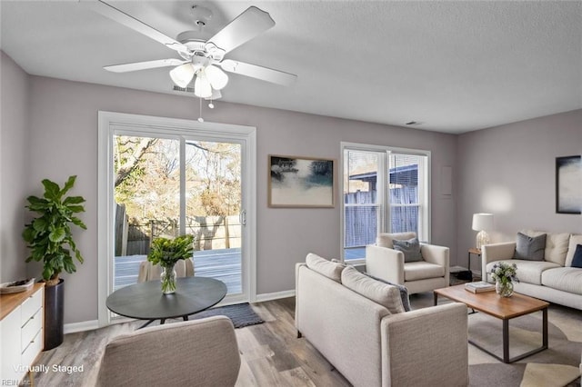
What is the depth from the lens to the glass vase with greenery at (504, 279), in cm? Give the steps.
Edge pixels: (503, 262), (503, 297)
Physical size across the view: about 33.4 cm
Size in pixels = 297 - 262 = 35 px
Focal length: about 290 px
Depth = focal length * physical size / size in pixels = 290 * 33.4 / 35 = 276.7 cm
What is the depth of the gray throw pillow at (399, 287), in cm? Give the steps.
Edge pixels: (365, 272), (408, 311)
Physical size across the view: about 39.5 cm
Size in pixels = sqrt((408 - 365)^2 + (311 - 272)^2) = 58 px
Depth = focal length * physical size / size in pixels = 290 * 39.5 / 58 = 197.5 cm
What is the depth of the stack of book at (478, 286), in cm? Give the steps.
Edge pixels: (465, 288), (494, 285)
Physical size across the view: about 30.9 cm
Size in pixels = sqrt((494 - 465)^2 + (288 - 285)^2) = 29 px
Depth = focal length * physical size / size in pixels = 290 * 30.9 / 29 = 309.0 cm
